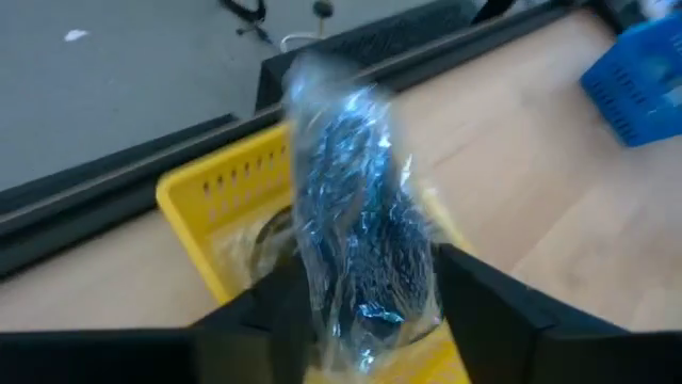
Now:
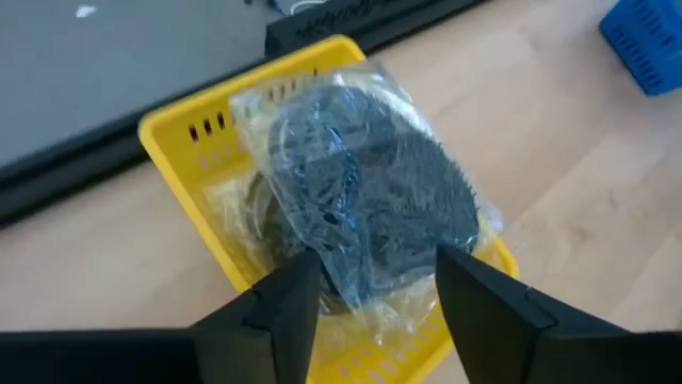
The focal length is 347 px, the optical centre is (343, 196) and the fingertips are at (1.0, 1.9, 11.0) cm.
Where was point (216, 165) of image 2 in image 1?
[225, 216]
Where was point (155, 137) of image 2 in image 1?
[171, 195]
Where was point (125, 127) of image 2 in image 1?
[129, 182]
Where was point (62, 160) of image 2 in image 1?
[62, 218]
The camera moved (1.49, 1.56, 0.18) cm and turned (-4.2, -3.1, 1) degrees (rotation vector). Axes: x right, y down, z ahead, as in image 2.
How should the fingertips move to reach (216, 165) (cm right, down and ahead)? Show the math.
In image 1: (225, 216)
Lens distortion: small
With the camera's turn undone = (225, 216) rotated by (4.2, 3.1, -1) degrees = (246, 192)
Disparity in x = 246 - 216 = 30 px
Pixels from centre = 246 - 343 = -97 px
Depth = (focal length * move right - pixels from centre * move ahead) / disparity = (347 * 1.49 - (-97) * 0.18) / 30 = (517.03 - (-17.46)) / 30 = 534.49 / 30 = 17.8 cm
Right of the camera = (x - centre x) * depth / focal length = (216 - 343) * 17.8 / 347 = -6.5 cm
Down from the camera = (y - centre y) * depth / focal length = (165 - 196) * 17.8 / 347 = -1.6 cm
From the fingertips = (right, down, depth) - fingertips = (-6.5, -1.6, 17.8) - (1.0, 1.9, 11.0) = (-7.5, -3.5, 6.8) cm
Is that point where the fingertips would close? no
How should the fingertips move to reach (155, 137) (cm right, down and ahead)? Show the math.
In image 1: (171, 195)
Lens distortion: small
With the camera's turn undone = (171, 195) rotated by (4.2, 3.1, -1) degrees = (193, 173)
Disparity in x = 193 - 155 = 38 px
Pixels from centre = 193 - 343 = -150 px
Depth = (focal length * move right - pixels from centre * move ahead) / disparity = (347 * 1.49 - (-150) * 0.18) / 38 = (517.03 - (-27)) / 38 = 544.03 / 38 = 14.3 cm
Right of the camera: about -7.9 cm
Down from the camera: about -2.5 cm
From the fingertips = (right, down, depth) - fingertips = (-7.9, -2.5, 14.3) - (1.0, 1.9, 11.0) = (-8.9, -4.4, 3.3) cm
Is that point where the fingertips would close? no
